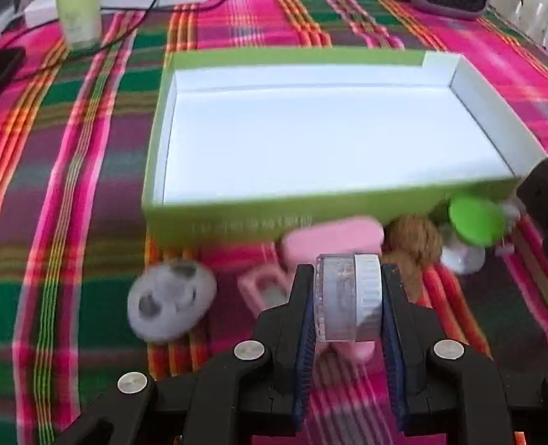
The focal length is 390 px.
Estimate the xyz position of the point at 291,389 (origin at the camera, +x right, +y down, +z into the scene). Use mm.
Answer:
(2, 33, 71)

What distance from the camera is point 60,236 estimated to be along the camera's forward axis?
0.198 meters

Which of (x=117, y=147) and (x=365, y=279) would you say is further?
(x=117, y=147)

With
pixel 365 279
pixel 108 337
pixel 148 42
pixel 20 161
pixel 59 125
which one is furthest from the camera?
pixel 148 42

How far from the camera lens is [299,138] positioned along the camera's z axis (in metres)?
0.249

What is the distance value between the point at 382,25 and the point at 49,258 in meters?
0.393

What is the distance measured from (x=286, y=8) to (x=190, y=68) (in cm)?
20.3

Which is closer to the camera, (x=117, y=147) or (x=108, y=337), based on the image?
(x=108, y=337)

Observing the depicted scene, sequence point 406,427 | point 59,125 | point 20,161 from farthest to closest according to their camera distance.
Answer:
point 59,125, point 20,161, point 406,427

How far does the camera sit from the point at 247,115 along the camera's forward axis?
10.33 inches

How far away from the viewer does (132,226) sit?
20.4 cm

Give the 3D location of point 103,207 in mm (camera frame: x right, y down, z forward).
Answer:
(-101, -6, 211)

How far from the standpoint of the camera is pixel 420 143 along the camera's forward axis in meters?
0.250

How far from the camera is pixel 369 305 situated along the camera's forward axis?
10.5 cm

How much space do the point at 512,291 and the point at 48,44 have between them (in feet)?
1.574

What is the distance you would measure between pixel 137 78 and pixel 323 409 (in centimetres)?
27.7

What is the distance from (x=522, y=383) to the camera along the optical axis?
62 mm

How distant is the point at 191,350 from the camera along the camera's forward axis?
0.541 feet

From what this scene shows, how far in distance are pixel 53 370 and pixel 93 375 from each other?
2.2 centimetres

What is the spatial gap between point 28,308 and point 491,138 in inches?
12.82

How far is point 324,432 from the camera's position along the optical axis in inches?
5.62

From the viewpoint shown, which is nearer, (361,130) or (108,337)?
(108,337)

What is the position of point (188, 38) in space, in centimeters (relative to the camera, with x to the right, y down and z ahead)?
(-8.9, -17.4, 33.7)
